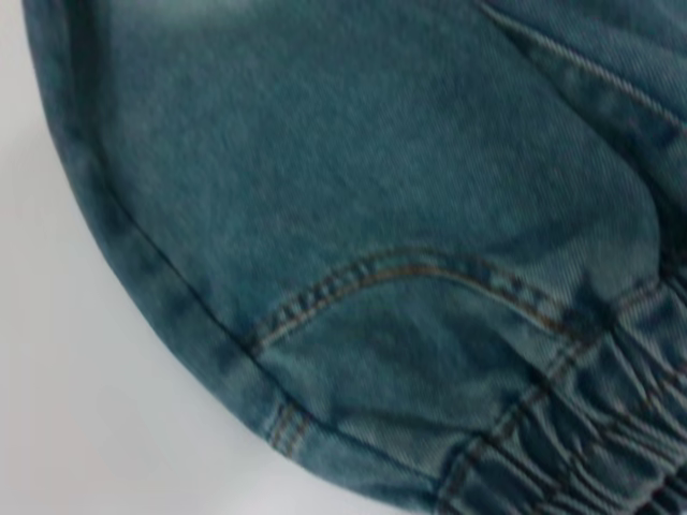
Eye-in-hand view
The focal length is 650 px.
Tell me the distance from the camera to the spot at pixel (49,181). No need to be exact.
0.28 m

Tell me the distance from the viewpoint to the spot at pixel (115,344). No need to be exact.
0.25 m

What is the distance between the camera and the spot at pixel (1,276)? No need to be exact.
0.27 m

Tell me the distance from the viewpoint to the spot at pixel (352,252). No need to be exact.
0.23 m

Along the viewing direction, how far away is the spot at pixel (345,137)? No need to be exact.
0.25 m

